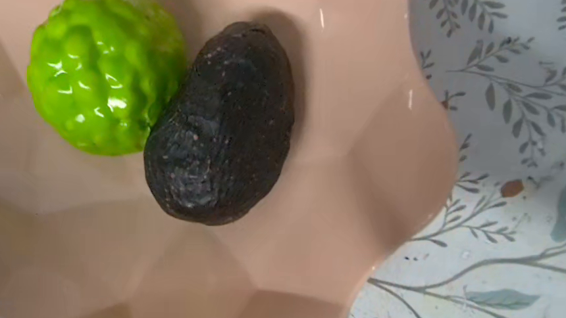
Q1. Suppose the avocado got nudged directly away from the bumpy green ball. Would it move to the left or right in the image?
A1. Right.

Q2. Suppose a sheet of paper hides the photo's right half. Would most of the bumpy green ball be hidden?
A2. No.

